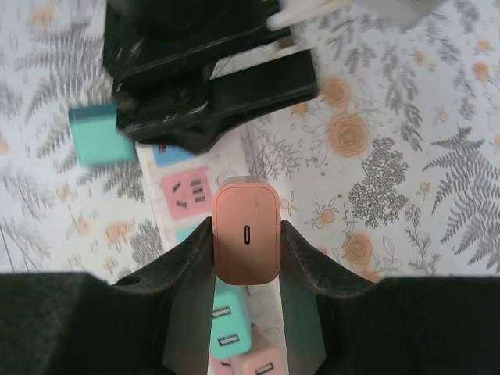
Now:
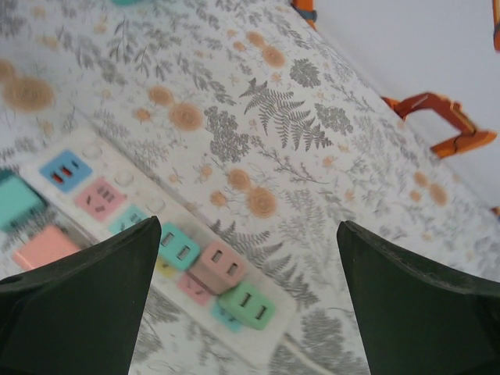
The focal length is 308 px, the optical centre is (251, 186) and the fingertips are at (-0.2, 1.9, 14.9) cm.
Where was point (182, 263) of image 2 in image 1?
[219, 352]
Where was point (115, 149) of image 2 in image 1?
[241, 135]
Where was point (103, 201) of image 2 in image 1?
[190, 198]
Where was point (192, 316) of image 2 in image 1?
out of view
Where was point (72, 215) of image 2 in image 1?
[151, 196]
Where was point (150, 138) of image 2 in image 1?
[289, 140]
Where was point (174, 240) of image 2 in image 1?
[227, 318]
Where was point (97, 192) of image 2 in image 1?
[190, 183]
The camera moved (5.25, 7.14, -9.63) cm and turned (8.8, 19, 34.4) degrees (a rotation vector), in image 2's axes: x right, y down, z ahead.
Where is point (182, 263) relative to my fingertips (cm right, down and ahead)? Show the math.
Match in image 1: (219, 352)
Lens distortion: small
Corrected for the turn = (219, 352) rotated by (-8.8, -19, -34.4) degrees = (240, 443)
Parallax in y = 443 - 263 = 180 px
Pixels from centre = 443 - 186 = 257 px
Depth = (focal length * move down - pixels from centre * move ahead) / parallax = (308 * 7.14 - 257 * (-9.63)) / 180 = (2199.12 - (-2474.91)) / 180 = 4674.03 / 180 = 26.0 cm
Right of the camera = (x - centre x) * depth / focal length = (182 - 251) * 26.0 / 308 = -5.8 cm
Down from the camera = (y - centre y) * depth / focal length = (263 - 186) * 26.0 / 308 = 6.5 cm
Offset = (right, down, depth) - fingertips = (-5.8, 6.5, 26.0) - (-0.2, 1.9, 14.9) = (-5.6, 4.6, 11.1) cm
Is that point where the fingertips would close? no
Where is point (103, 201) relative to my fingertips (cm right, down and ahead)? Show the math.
Match in image 1: (190, 198)
Lens distortion: small
Corrected for the turn = (190, 198) rotated by (-8.8, -19, -34.4) degrees = (112, 319)
Parallax in y = 319 - 201 = 118 px
Pixels from centre = 319 - 186 = 133 px
Depth = (focal length * move down - pixels from centre * move ahead) / parallax = (308 * 7.14 - 133 * (-9.63)) / 118 = (2199.12 - (-1280.79)) / 118 = 3479.91 / 118 = 29.5 cm
Right of the camera = (x - centre x) * depth / focal length = (103 - 251) * 29.5 / 308 = -14.2 cm
Down from the camera = (y - centre y) * depth / focal length = (201 - 186) * 29.5 / 308 = 1.4 cm
Offset = (right, down, depth) - fingertips = (-14.2, 1.4, 29.5) - (-0.2, 1.9, 14.9) = (-14.0, -0.5, 14.6) cm
Is that point where the fingertips would close? no
